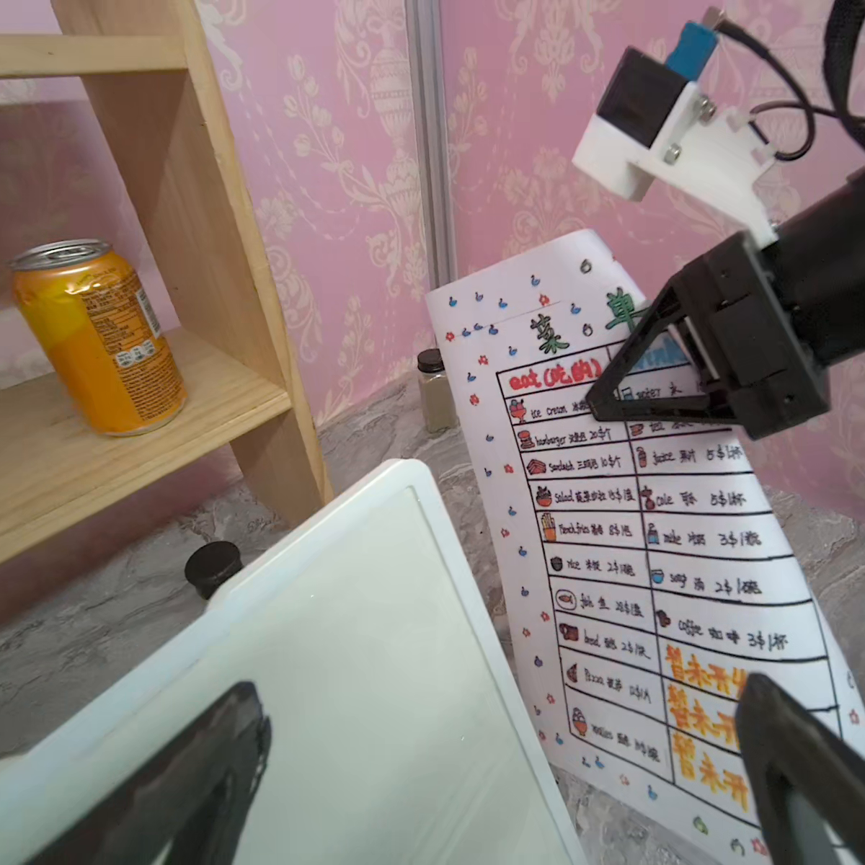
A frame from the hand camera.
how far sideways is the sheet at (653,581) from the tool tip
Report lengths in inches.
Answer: Right: 3.1in.
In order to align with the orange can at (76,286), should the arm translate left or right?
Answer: Left.
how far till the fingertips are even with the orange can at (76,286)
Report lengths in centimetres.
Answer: About 23.1cm.
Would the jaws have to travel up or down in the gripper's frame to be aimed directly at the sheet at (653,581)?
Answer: Down.
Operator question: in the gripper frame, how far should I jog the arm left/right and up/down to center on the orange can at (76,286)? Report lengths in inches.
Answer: Left: 10.0in / up: 1.0in.
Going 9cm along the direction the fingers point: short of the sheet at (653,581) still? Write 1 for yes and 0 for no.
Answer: 1
